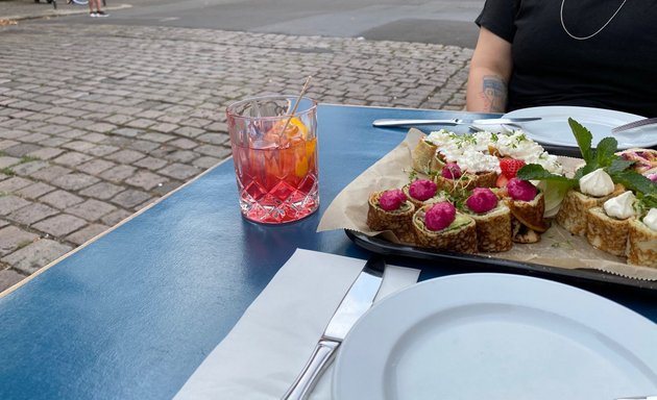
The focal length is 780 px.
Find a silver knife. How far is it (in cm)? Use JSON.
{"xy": [454, 121], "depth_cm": 89.1}
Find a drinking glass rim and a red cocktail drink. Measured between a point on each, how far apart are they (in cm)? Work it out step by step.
Drinking glass rim: at (267, 98), depth ~ 74.8 cm
Red cocktail drink: at (274, 157), depth ~ 69.4 cm
Difference in the image plane ~ 6.1 cm
Depth difference = 74.8 - 69.4 = 5.4 cm
Straight-line distance = sqrt(difference in the image plane**2 + depth difference**2) = sqrt(6.1**2 + 5.4**2) = 8.1 cm
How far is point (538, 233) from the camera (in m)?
0.678
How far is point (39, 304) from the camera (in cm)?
59.7
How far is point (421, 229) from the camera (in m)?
0.642
